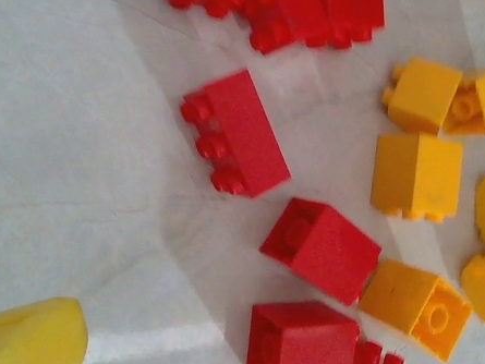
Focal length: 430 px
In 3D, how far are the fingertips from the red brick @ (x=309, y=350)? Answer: 3.9 in.
